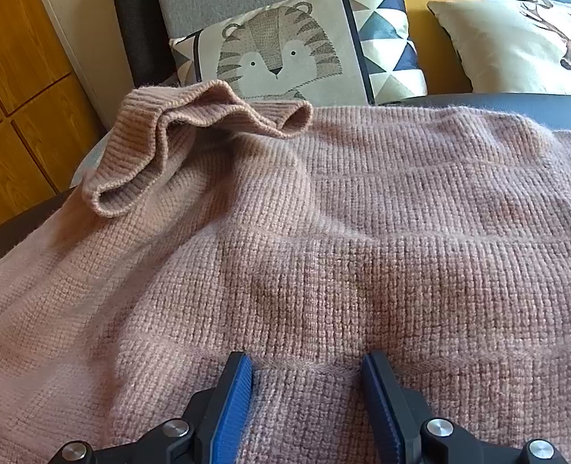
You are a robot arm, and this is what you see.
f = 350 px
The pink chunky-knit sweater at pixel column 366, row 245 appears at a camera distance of 124 mm.
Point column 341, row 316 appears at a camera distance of 111 mm.
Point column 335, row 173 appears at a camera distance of 171 mm.
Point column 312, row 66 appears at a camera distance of 606 mm.
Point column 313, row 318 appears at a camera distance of 113 mm.
